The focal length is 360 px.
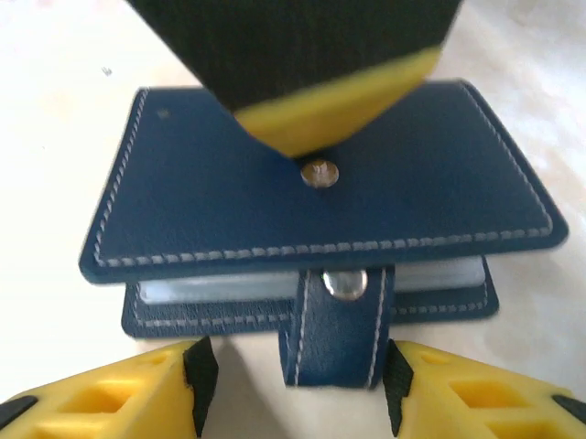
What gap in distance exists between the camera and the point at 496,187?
0.09 meters

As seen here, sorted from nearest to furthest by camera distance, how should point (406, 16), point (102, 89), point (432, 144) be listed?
point (406, 16)
point (432, 144)
point (102, 89)

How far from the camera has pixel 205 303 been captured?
0.319 feet

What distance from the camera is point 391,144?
9.3cm

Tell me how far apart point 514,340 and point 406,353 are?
0.04 meters

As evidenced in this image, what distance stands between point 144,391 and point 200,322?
0.100ft

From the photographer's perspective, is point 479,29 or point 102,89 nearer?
point 102,89

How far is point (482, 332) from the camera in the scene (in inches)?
3.99

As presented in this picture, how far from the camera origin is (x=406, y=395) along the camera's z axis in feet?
0.25

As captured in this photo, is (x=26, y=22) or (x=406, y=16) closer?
(x=406, y=16)

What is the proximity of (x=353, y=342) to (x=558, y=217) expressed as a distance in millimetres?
54

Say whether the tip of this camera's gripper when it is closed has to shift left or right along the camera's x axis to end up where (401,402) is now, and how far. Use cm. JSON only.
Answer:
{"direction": "right", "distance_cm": 2.4}

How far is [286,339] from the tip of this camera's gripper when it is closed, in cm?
0.5

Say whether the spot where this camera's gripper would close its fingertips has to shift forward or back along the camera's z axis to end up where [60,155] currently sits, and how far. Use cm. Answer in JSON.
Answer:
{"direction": "forward", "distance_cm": 2.7}

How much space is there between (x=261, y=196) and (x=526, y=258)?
0.09m

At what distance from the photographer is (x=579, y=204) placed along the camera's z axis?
0.398 feet

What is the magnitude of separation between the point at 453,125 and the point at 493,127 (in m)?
0.01

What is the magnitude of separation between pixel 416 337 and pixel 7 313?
4.43 inches

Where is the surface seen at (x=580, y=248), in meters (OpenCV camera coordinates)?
(0.092, 0.008, 0.114)

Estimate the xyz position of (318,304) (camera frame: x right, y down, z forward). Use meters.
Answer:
(0.006, 0.018, 0.080)

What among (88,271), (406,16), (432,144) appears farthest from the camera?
(432,144)

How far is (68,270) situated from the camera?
10.3cm

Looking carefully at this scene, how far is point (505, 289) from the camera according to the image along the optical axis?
107 millimetres

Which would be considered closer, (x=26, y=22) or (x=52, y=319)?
(x=52, y=319)

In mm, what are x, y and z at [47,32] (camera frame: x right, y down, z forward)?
(-100, -78, 145)

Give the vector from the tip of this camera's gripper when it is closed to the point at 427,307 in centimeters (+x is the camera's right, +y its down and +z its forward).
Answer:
(3.6, -1.2, 0.6)

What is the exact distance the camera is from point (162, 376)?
0.233 feet
